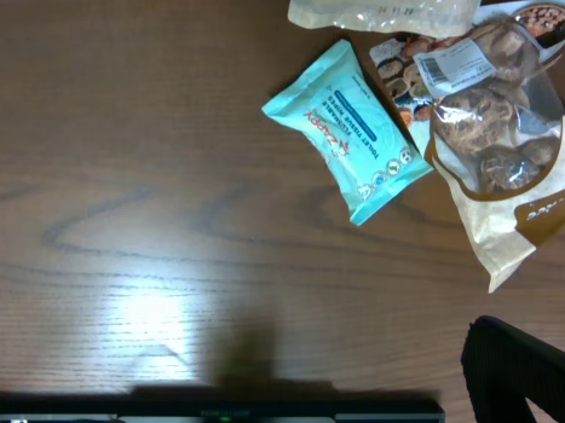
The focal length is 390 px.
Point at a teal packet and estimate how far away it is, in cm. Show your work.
Position in the image: (327, 106)
Opposite edges: (302, 72), (398, 192)
Size in pixels = √((398 - 302)² + (192 - 72)²) = 154 px
Real size ≈ 12.4 cm
Distance from the camera = focal length · real size / size in pixels = 390 · 12.4 / 154 = 31.4 cm
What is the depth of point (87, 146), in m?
0.341
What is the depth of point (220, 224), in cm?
35.1
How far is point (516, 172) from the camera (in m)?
0.294
